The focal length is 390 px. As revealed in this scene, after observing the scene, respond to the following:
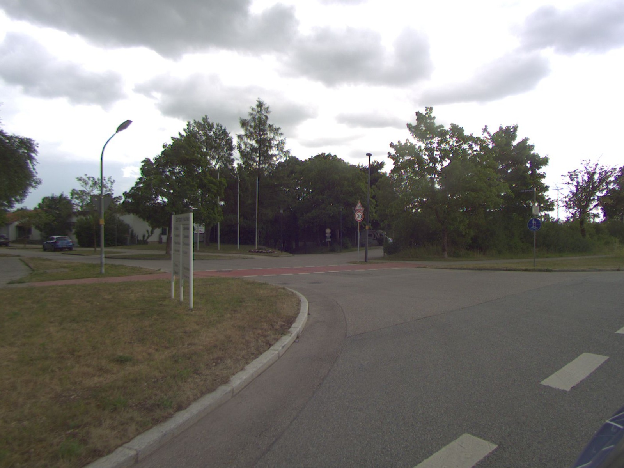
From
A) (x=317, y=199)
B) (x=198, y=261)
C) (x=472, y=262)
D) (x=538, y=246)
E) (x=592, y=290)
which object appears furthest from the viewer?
(x=317, y=199)

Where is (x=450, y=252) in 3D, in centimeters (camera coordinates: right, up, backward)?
(976, -127, -2750)

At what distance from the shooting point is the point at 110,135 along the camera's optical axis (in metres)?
15.5

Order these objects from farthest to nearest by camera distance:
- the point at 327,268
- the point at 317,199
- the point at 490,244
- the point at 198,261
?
the point at 317,199, the point at 490,244, the point at 198,261, the point at 327,268

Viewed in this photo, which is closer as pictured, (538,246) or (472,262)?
(472,262)

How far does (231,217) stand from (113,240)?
17.5 meters

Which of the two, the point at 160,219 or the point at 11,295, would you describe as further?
the point at 160,219

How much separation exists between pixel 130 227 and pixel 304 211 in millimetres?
23528

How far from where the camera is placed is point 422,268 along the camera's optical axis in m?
17.6

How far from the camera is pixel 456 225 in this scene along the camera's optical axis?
25.1 meters

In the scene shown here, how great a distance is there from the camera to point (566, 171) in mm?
36956

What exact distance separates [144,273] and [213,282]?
6.11 meters

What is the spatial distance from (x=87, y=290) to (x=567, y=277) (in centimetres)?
1426

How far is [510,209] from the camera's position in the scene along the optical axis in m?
31.6

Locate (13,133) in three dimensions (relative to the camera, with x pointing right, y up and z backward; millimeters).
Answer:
(-12616, 4089, -16158)

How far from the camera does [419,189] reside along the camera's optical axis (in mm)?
28896

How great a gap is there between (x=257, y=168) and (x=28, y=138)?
2488cm

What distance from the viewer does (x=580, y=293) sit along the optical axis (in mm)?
9273

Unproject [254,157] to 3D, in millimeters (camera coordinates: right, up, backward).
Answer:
(-6142, 7945, -41449)

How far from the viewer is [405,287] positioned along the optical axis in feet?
35.7

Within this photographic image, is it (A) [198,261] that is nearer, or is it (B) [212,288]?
(B) [212,288]

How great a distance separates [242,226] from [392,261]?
20548mm

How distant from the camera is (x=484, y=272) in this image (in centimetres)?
1517
